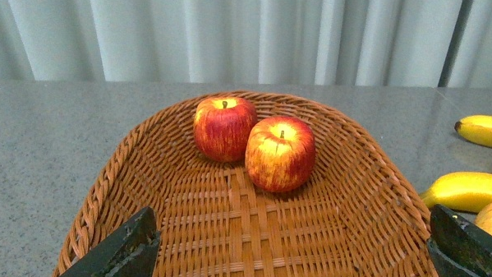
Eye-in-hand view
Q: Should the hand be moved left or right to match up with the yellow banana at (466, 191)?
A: Right
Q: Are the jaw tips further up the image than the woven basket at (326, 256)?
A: Yes
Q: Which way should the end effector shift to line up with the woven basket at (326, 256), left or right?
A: Right
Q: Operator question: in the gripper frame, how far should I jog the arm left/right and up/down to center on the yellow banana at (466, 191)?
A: Right by 0.192 meters, then down by 0.128 meters
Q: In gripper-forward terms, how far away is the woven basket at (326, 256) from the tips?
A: 0.103 meters
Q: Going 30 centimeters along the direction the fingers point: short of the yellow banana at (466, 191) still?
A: No
